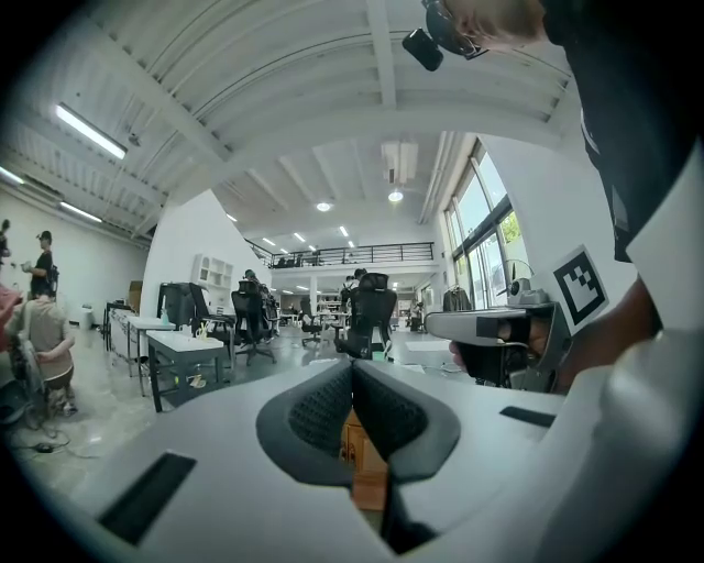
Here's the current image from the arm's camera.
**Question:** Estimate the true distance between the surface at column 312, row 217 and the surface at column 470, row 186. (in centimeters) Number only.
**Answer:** 644.1

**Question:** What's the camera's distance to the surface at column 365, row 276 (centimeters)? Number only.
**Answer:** 168.7

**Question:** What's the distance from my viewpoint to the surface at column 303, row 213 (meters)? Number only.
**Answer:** 7.531

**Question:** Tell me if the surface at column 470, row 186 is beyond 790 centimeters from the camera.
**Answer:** No.

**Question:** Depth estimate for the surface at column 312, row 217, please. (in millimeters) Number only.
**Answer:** 7513

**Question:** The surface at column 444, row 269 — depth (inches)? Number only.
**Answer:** 242.2

